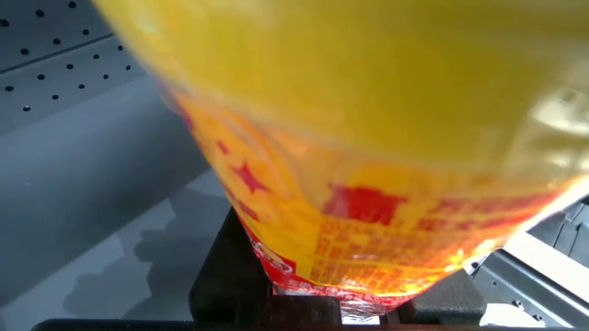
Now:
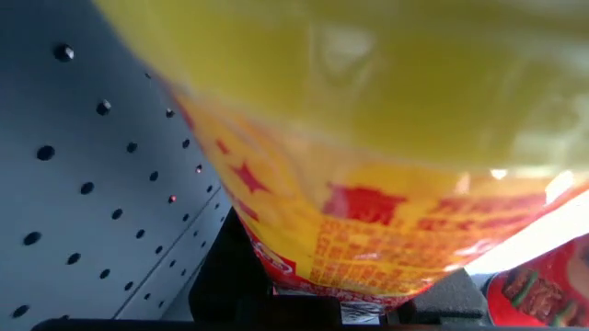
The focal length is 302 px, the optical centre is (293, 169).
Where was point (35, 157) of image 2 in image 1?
out of view
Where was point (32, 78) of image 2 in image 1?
out of view
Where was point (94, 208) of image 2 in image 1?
out of view
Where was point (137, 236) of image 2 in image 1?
out of view
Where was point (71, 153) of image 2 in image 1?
out of view
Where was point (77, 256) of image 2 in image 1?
out of view
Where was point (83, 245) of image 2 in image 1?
out of view
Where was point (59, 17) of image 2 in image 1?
out of view
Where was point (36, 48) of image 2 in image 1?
out of view
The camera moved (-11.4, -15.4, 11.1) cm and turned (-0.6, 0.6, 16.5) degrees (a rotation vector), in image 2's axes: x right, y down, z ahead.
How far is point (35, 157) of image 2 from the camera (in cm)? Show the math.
Match in image 1: out of view, so can't triangulate
Depth ≈ 9.8 cm
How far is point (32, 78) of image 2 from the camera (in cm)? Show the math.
Match in image 1: out of view, so can't triangulate
Depth ≈ 8.8 cm
